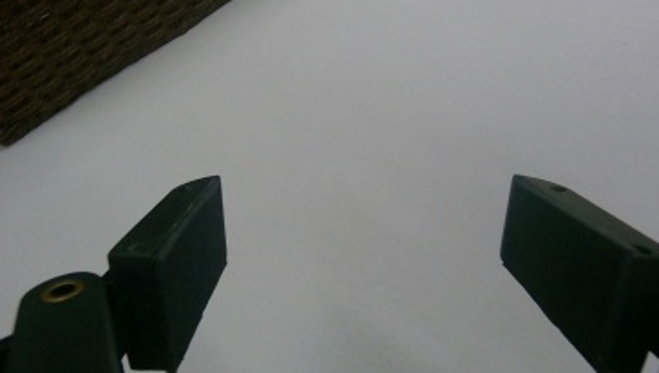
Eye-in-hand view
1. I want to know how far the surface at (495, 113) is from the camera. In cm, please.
Somewhere near 25.3 cm.
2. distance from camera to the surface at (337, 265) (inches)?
Roughly 8.4 in.
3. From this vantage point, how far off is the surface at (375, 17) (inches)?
Roughly 13.3 in.
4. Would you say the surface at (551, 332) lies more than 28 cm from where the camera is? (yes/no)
no
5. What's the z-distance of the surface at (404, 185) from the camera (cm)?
Maybe 23.5 cm.
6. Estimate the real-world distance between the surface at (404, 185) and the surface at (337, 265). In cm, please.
Roughly 6.3 cm.
